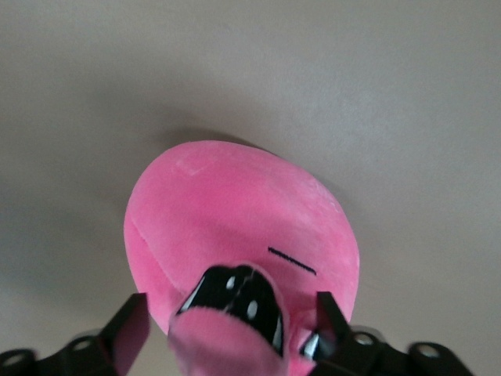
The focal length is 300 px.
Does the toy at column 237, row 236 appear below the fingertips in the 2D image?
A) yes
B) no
B) no
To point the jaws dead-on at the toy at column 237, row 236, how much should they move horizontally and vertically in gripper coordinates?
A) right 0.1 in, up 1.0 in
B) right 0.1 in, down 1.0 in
A) right 0.1 in, up 1.0 in
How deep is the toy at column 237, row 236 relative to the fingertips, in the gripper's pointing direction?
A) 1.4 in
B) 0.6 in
A) 1.4 in
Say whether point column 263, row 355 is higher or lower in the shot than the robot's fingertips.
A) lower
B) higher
A) lower
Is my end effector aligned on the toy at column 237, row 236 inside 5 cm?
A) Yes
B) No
A) Yes
